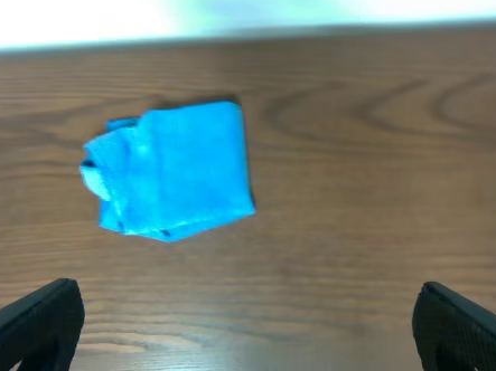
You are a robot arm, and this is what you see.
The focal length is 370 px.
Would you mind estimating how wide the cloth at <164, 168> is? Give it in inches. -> 6.9
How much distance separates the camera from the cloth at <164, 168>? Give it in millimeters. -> 388
